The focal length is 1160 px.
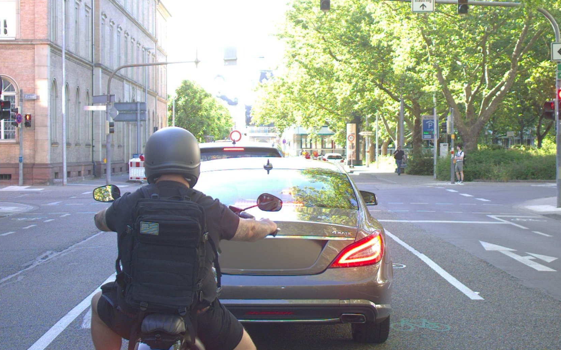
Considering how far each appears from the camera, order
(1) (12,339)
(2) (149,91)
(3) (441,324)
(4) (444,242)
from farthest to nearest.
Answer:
(2) (149,91) > (4) (444,242) > (3) (441,324) > (1) (12,339)

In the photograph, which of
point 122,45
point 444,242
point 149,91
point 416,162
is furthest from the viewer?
point 149,91

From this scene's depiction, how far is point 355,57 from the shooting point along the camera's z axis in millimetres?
72020

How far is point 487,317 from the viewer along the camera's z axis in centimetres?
1062

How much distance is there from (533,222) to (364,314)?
18.0m

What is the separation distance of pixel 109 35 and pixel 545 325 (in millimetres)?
52457

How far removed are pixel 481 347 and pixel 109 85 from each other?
53.0 metres

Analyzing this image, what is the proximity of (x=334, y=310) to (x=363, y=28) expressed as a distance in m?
62.7

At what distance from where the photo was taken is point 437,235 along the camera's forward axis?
20946 mm

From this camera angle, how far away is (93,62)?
187ft

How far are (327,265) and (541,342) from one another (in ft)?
7.62

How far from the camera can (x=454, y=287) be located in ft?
42.6

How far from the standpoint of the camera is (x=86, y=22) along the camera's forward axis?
181 feet

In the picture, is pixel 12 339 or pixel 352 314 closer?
pixel 352 314

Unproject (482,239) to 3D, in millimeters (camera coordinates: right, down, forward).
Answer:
(3491, 1110, 20053)

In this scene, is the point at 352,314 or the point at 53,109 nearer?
the point at 352,314

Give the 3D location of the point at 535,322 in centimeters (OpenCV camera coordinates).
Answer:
(228, 131, 1038)

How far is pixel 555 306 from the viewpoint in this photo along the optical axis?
11448 millimetres

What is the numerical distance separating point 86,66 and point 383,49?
2254 centimetres

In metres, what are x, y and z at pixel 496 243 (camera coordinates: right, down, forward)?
(3.57, 1.13, 19.17)

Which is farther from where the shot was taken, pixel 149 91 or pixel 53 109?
pixel 149 91

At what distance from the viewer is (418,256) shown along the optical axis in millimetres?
16486

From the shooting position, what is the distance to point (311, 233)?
315 inches
